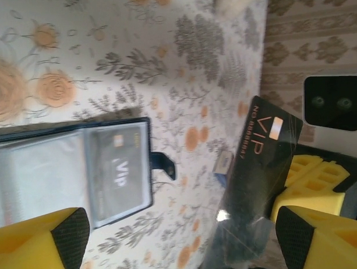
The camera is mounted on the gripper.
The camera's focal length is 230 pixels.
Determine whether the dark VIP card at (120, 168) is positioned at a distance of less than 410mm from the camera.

yes

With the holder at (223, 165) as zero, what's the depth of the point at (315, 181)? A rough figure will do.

about -303mm

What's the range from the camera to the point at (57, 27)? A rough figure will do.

about 173mm

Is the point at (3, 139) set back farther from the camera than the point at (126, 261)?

no

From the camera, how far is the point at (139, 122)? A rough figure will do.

about 240mm

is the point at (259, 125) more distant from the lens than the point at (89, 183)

no

